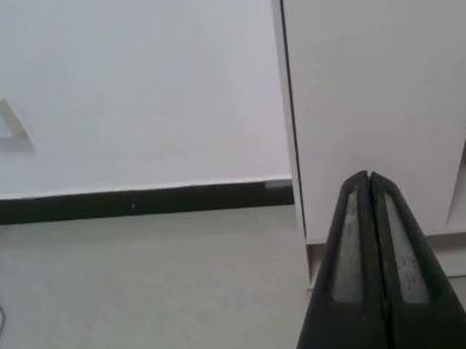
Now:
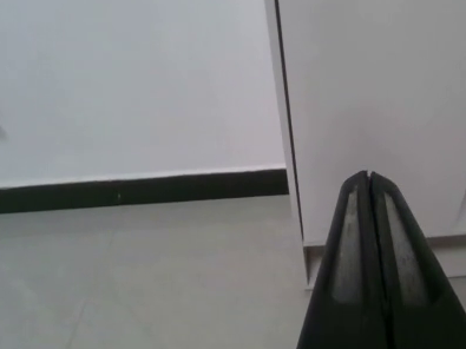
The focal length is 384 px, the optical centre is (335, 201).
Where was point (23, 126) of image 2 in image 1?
[49, 141]
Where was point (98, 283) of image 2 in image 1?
[113, 286]
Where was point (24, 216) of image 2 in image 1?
[44, 226]
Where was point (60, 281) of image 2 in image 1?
[77, 284]
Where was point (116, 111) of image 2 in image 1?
[134, 126]
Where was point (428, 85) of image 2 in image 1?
[415, 92]
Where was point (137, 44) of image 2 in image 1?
[156, 65]
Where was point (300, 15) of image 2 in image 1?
[303, 33]
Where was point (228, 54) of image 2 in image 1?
[237, 74]
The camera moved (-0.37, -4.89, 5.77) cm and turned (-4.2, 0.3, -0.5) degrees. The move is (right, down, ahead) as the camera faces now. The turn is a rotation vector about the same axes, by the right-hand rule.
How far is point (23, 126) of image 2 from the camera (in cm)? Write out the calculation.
Match in image 1: (49, 141)
Lens distortion: too large to triangulate
Estimated depth ≈ 76.4 cm
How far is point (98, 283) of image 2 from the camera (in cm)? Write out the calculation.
Match in image 1: (113, 286)
Lens distortion: small
Without the rotation = (113, 286) rotated by (4.2, -0.3, 0.5) degrees = (113, 255)
Disparity in y = 255 - 283 = -28 px
Pixels from centre = 255 - 201 = 54 px
Depth = (focal length · move down - pixels from centre · move ahead) / disparity = (384 · (-4.89) - 54 · 5.77) / (-28) = (-1877.76 - 311.58) / (-28) = -2189.34 / (-28) = 78.2 cm
